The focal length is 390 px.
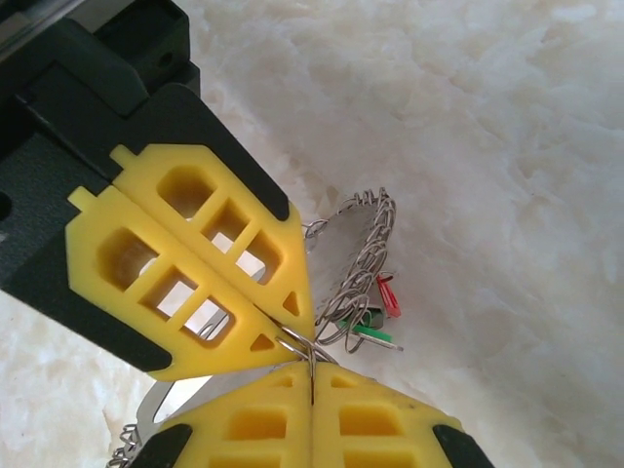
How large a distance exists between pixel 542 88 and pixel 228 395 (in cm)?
26.5

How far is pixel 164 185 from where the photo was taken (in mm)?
85

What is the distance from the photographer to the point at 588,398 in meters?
0.181

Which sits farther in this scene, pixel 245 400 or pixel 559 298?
pixel 559 298

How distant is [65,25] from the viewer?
0.074 metres

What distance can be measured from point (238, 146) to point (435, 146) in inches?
7.26

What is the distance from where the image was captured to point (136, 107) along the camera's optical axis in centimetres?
8.0

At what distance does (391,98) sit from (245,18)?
6.20 inches

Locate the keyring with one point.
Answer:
(363, 249)

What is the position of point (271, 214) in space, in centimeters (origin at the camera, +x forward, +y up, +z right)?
(9.6, 0.6, -1.0)

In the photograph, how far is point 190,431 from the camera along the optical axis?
0.062 metres

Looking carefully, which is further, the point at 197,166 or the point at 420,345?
the point at 420,345

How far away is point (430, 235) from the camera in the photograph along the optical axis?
225 millimetres

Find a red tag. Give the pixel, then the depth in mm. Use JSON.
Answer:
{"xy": [390, 295], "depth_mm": 215}

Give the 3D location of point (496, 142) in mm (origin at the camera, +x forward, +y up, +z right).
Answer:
(236, 59, 114)

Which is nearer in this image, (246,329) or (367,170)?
(246,329)

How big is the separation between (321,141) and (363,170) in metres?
0.038

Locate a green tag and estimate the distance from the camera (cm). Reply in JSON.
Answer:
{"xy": [367, 329], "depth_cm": 20.4}

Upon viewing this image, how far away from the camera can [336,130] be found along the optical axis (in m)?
0.265

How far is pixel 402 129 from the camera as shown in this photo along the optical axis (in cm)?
25.4
